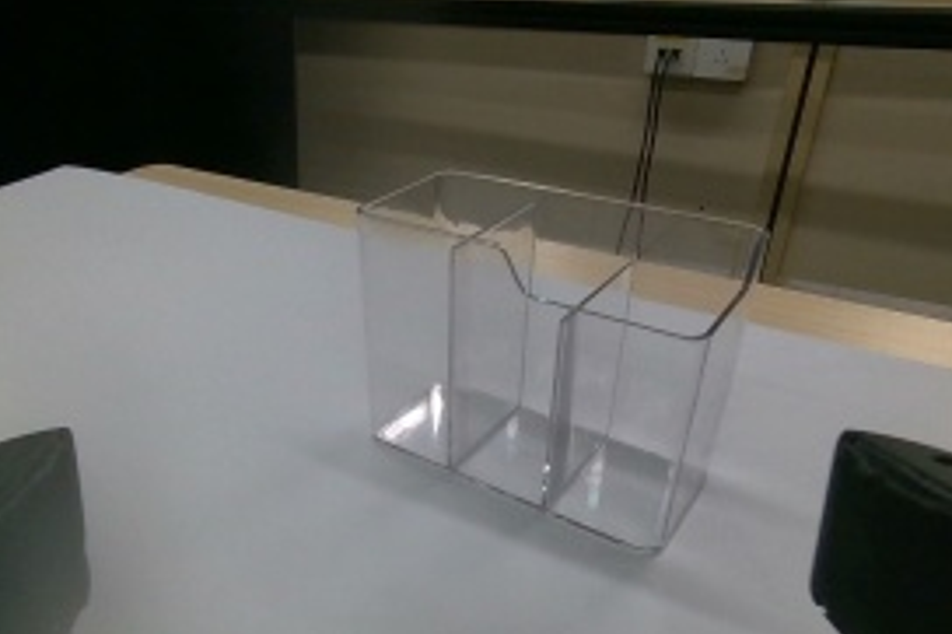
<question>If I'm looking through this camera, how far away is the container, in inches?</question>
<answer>The camera is 9.7 inches from the container.</answer>
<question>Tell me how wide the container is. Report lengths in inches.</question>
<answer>The container: about 5.0 inches.</answer>
